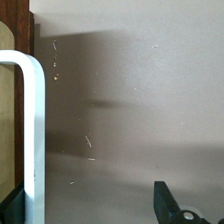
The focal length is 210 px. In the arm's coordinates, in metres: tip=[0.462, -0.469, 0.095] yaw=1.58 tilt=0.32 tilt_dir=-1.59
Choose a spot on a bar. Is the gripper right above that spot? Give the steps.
Bar: pixel (35, 137)
Going straight down, the gripper lands at: (125, 150)
Gap right in the picture ≈ -0.023 m
Gap up in the picture ≈ 0.047 m
Picture right, in the arm's axes = (cos(yaw), sin(yaw)) = (cos(1.58), sin(1.58)) = (-0.009, 1.000)
Picture up, in the arm's axes = (-sin(yaw), cos(yaw)) = (-1.000, -0.009)
Move = gap right × picture right + gap up × picture up = -0.023 × (-0.009, 1.000) + 0.047 × (-1.000, -0.009) = (-0.047, -0.023) m
Target = tip + move = (0.462, -0.469) + (-0.047, -0.023) = (0.415, -0.492) m
Distance to move = √((-0.047)² + (-0.023)²) = 0.052 m
Lined up (within 0.02 m)? 0.052 ≥ 0.02, so no
